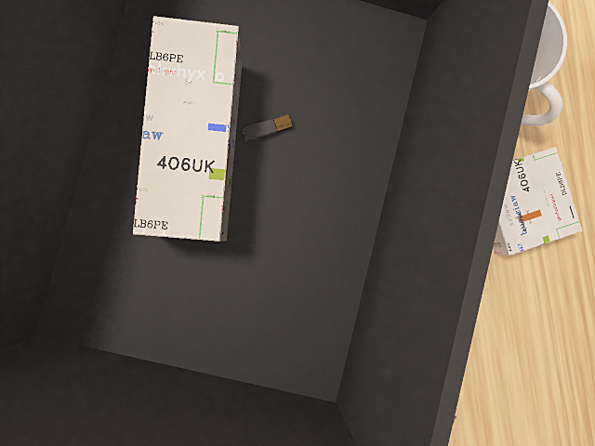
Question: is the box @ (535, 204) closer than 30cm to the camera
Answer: No

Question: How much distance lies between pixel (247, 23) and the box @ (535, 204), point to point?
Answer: 32.2cm

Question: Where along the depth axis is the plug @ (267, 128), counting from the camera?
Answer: 45.2cm

